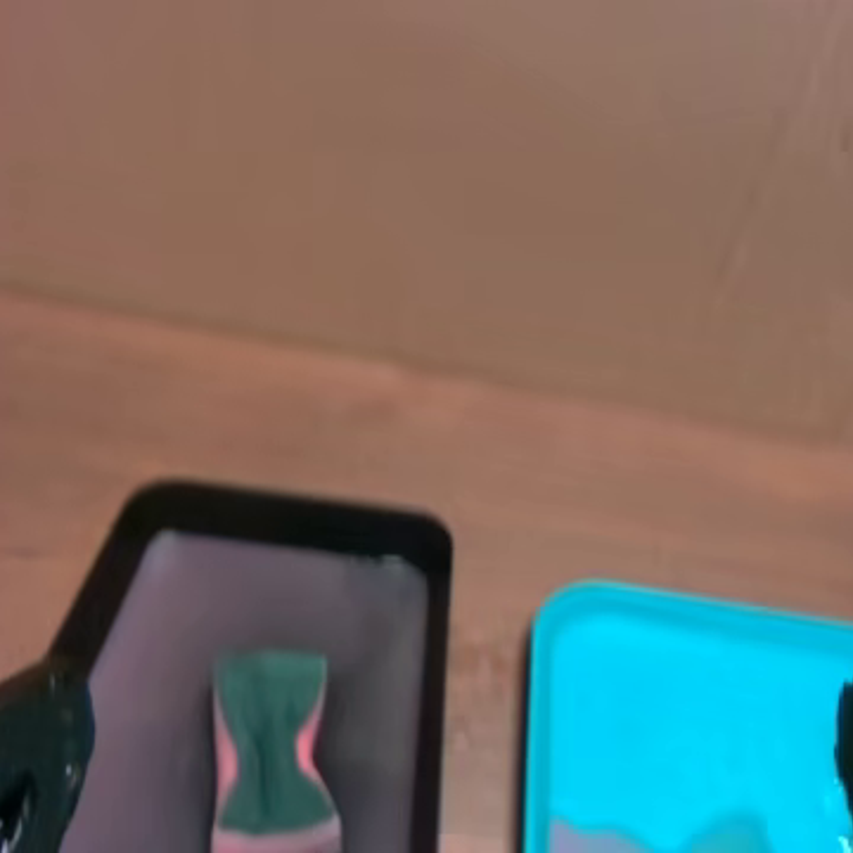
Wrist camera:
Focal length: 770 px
[request] Which is closest to the pincers, the turquoise tray at (683, 690) or the sponge at (278, 816)?
[reply] the sponge
